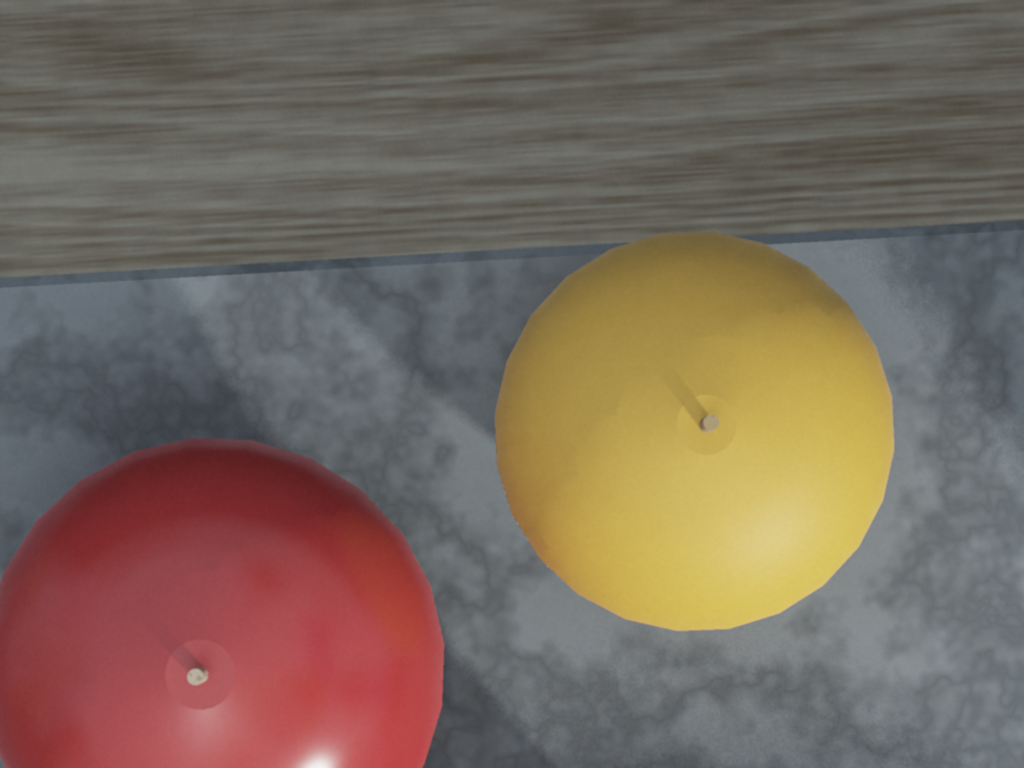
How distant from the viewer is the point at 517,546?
24.23 inches

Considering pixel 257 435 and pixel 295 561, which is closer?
pixel 295 561

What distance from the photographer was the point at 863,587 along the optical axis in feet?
2.022

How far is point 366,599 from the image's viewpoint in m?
0.554

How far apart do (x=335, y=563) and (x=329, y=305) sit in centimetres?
7.7

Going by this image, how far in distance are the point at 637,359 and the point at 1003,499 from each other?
0.094 m

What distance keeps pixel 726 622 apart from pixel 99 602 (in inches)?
4.15

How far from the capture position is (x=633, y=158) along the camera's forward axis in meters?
1.243

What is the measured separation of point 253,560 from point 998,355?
0.493ft

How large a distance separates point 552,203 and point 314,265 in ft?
2.058

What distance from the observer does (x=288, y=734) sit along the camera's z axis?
21.46 inches

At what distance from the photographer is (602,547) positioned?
56.3cm

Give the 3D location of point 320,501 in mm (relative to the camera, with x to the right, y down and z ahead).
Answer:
(-31, 19, 561)

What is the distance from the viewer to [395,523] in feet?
2.019

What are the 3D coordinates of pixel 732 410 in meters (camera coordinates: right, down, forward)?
(0.036, 0.004, 0.555)

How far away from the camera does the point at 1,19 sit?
1.242 meters

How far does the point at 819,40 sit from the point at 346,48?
0.171 metres

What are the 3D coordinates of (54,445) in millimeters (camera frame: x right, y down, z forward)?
(-82, 11, 615)

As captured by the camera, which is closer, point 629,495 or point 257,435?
point 629,495

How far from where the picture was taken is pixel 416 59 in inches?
48.96
